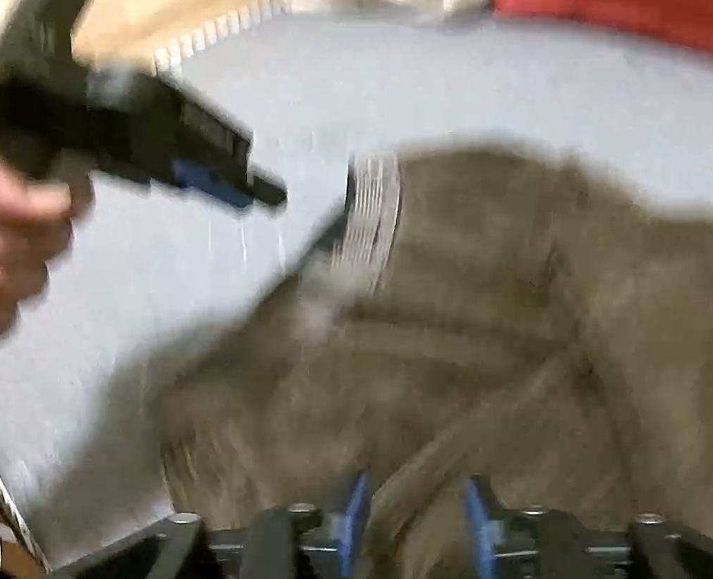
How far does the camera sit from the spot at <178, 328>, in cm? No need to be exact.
roughly 39 centimeters

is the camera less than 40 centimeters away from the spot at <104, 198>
no

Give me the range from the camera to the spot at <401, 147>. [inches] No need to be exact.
roughly 21 inches

